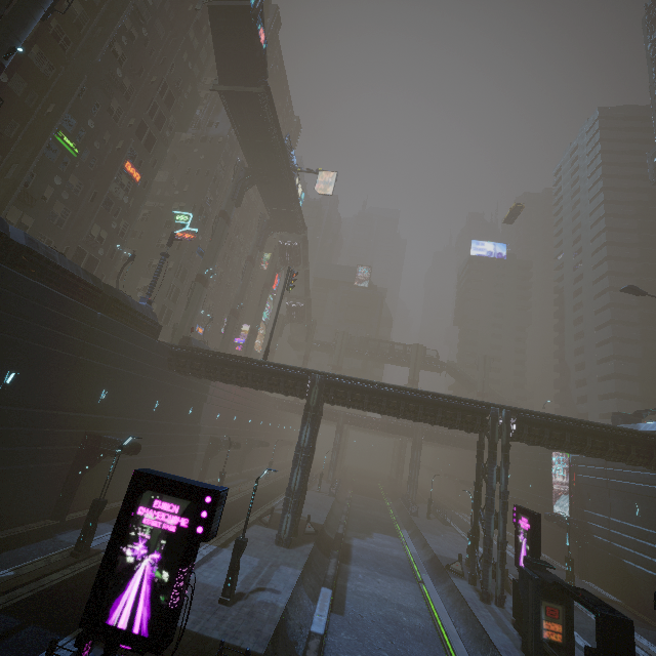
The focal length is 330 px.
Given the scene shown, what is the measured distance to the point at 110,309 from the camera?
69.7 feet

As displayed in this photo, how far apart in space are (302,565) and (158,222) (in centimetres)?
4262

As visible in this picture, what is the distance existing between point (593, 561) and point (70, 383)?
44.8 m

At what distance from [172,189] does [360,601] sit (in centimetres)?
5440

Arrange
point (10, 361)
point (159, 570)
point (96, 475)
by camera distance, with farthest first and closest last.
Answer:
point (96, 475) > point (10, 361) > point (159, 570)

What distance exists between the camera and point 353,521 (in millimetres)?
38312

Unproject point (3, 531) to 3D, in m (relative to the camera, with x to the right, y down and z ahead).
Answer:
(-16.26, 10.20, 16.44)

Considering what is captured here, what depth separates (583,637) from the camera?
1861 centimetres

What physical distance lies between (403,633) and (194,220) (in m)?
46.0

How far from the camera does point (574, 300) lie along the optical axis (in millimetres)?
64750

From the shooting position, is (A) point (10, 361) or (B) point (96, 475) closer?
(A) point (10, 361)

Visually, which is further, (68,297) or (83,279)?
(83,279)

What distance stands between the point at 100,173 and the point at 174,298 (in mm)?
16113

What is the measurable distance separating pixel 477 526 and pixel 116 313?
29.4 metres

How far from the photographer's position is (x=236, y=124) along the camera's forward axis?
1453 inches

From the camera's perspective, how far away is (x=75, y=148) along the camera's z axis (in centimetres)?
2666

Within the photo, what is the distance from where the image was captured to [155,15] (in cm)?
3250

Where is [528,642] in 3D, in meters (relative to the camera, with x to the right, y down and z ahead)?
(9.37, 14.70, 15.34)

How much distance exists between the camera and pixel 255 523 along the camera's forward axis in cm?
2625

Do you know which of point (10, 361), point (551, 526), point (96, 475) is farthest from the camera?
point (551, 526)

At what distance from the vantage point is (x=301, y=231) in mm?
54719

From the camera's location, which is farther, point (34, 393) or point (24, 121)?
point (24, 121)

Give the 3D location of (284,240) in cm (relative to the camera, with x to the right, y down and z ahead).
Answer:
(-766, -1541, 5766)
